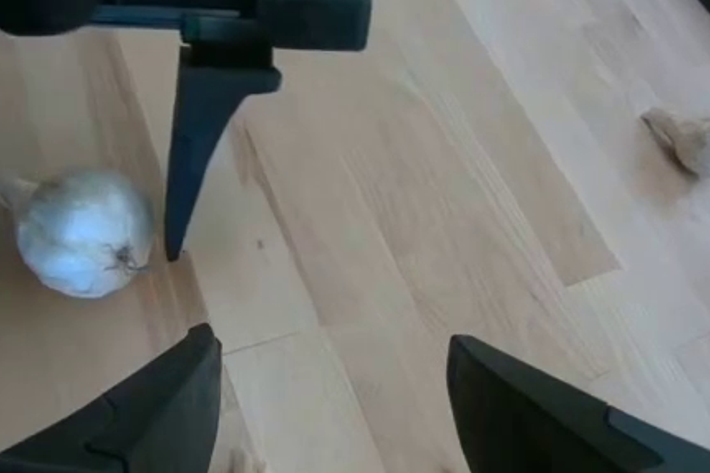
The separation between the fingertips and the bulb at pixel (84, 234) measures 10 cm.
